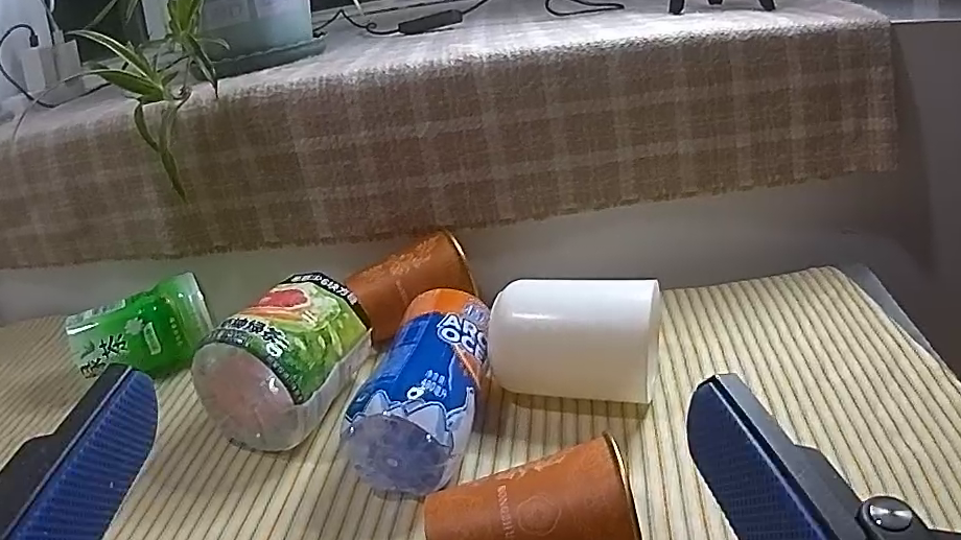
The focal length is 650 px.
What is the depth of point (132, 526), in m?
0.31
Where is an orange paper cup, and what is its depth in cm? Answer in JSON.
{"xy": [554, 523], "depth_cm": 22.5}
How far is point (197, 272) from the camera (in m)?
0.55
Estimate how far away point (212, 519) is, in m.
0.32
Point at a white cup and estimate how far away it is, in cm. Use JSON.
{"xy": [565, 339], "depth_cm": 35.6}
